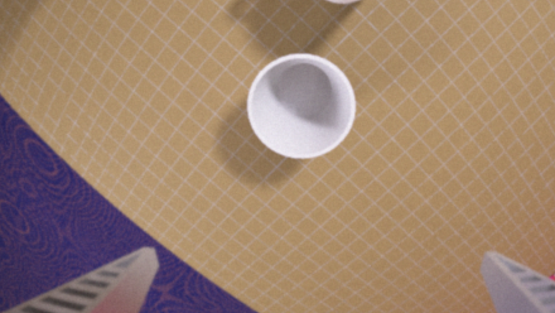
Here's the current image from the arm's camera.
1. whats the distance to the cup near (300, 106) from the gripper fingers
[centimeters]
28.0
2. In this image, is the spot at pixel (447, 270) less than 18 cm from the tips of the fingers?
No.
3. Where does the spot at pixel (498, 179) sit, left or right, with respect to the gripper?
right
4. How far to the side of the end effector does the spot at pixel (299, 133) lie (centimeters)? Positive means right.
-2.0
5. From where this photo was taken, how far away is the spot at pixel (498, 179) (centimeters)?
40.4
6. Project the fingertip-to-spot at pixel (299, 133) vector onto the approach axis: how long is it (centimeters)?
24.4
